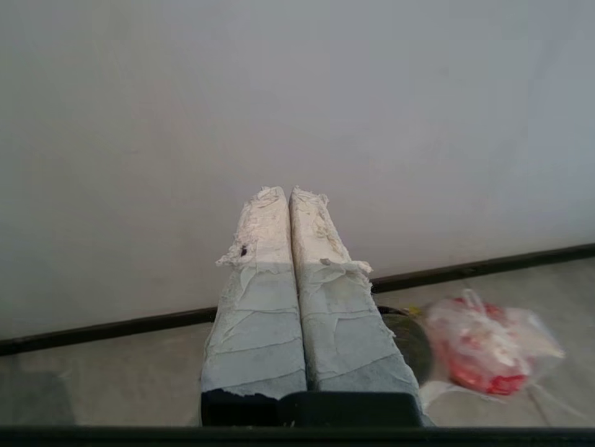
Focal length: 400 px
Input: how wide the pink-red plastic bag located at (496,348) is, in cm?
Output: Somewhere near 18.9 centimeters.
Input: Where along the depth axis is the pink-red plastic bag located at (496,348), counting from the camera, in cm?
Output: 70.0 centimeters, roughly.
